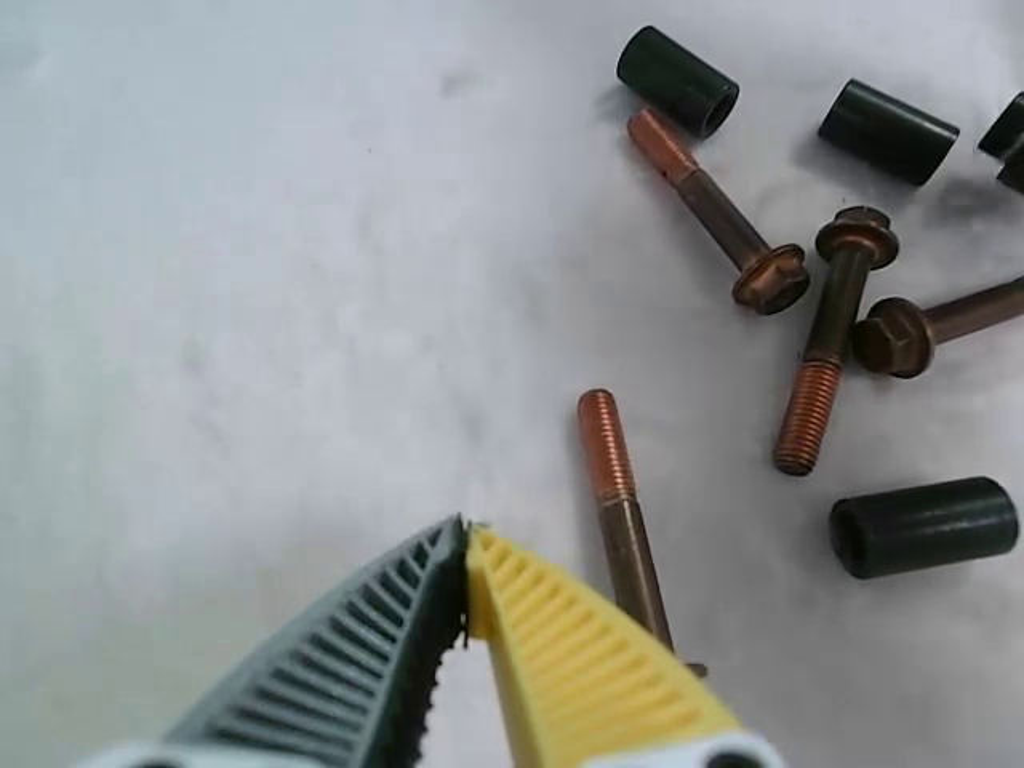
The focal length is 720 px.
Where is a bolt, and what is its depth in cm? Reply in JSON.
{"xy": [620, 509], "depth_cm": 17.5}
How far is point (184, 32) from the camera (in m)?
0.264
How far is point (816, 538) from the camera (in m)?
0.175
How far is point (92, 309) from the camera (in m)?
0.219
